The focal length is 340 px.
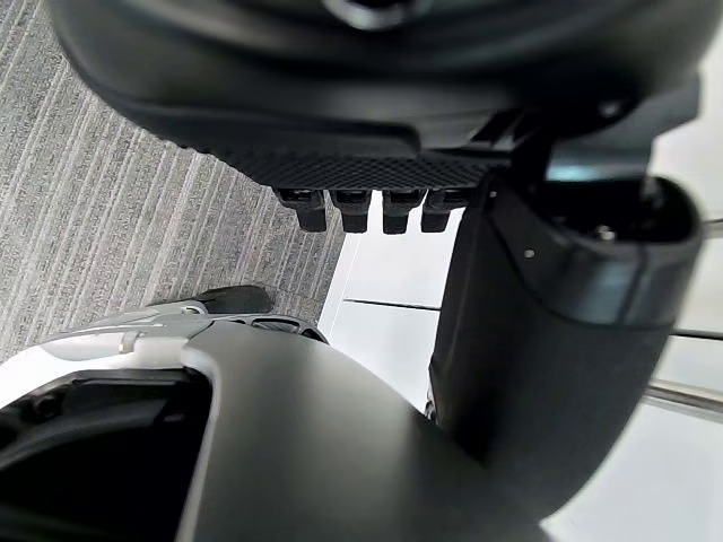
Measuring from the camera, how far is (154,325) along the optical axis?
0.345 feet

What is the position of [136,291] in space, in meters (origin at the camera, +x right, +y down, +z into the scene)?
(-0.371, 0.010, 0.522)

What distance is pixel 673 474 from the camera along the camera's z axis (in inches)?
5.13

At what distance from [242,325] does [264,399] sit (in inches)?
2.03

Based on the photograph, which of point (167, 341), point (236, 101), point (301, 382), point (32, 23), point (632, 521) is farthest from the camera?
point (32, 23)

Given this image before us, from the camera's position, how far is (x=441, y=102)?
4.9cm

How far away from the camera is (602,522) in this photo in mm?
147

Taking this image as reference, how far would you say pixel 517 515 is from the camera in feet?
0.164

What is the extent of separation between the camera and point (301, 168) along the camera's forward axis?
0.256 ft

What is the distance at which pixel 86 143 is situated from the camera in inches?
19.37

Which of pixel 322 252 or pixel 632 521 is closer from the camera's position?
pixel 632 521

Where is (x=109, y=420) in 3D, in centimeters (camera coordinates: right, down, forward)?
(-6.1, 3.1, 7.7)

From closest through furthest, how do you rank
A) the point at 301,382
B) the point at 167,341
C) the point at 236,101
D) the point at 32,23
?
the point at 236,101 → the point at 301,382 → the point at 167,341 → the point at 32,23

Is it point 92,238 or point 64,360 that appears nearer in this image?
point 64,360

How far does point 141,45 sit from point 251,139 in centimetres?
1.9

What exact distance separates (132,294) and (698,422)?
2.082ft

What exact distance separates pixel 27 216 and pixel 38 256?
0.190 feet

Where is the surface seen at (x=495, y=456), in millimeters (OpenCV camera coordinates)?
(21, 30, 60)

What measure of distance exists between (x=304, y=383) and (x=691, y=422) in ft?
0.501

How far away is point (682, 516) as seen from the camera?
0.124 m

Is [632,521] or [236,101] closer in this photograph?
[236,101]

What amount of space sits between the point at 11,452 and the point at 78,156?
599 mm

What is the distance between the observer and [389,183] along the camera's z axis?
0.081 m
